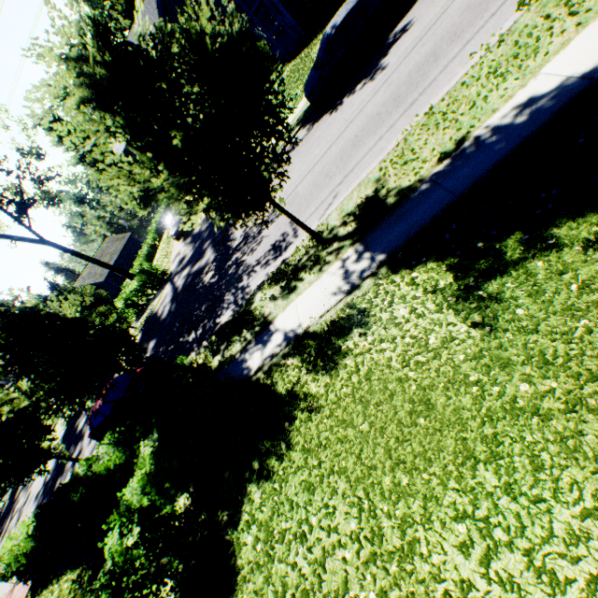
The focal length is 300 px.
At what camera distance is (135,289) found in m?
23.7

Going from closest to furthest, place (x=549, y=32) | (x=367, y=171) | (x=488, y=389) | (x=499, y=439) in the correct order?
1. (x=499, y=439)
2. (x=488, y=389)
3. (x=549, y=32)
4. (x=367, y=171)

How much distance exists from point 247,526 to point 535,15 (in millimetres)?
10766

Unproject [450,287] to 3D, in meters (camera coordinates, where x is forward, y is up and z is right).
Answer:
(4.35, 0.17, 2.21)

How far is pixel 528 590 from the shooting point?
91.4 inches

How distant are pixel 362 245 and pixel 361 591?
5.55 meters

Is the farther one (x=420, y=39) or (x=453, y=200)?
(x=420, y=39)

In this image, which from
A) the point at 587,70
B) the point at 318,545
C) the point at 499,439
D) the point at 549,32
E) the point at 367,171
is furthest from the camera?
the point at 367,171

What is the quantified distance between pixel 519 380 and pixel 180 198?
6.82 metres

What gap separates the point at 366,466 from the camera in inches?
153

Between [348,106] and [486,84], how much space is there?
21.3ft

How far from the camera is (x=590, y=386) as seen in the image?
2.65m

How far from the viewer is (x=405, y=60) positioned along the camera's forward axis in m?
9.45

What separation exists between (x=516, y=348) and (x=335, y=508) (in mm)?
2969

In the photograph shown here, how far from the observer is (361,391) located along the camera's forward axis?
458 centimetres

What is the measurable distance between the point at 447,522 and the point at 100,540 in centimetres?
1169

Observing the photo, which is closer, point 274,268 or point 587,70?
point 587,70

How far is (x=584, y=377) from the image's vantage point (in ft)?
9.06

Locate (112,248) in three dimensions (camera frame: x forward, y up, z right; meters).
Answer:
(39.25, 6.68, -24.47)

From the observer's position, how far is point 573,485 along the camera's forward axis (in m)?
2.44

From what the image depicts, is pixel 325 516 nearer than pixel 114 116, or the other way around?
pixel 325 516

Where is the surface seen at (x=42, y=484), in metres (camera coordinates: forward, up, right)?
(23.52, -14.59, -20.17)

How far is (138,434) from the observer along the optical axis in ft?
22.6
